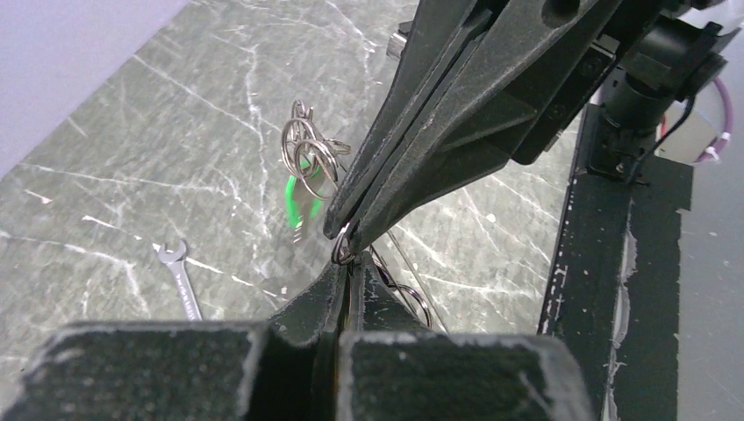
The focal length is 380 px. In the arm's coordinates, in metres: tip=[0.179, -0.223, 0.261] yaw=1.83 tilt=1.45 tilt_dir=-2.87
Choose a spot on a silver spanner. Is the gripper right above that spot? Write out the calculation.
Silver spanner: pixel (171, 258)
Where the gripper would land: (385, 370)
Error right in the picture ≈ -0.243 m
Error up in the picture ≈ 0.117 m
Picture right, in the arm's axes = (cos(yaw), sin(yaw)) = (cos(1.83), sin(1.83)) = (-0.256, 0.967)
Picture up, in the arm's axes = (-sin(yaw), cos(yaw)) = (-0.967, -0.256)
Move = error right * picture right + error up * picture up = -0.243 * (-0.256, 0.967) + 0.117 * (-0.967, -0.256) = (-0.051, -0.265) m
Goal = tip + move = (0.179, -0.223) + (-0.051, -0.265) = (0.128, -0.488) m
Length of the move = sqrt((-0.051)^2 + (-0.265)^2) = 0.270 m
Lined up (within 0.02 m)? 0.270 >= 0.02, so no
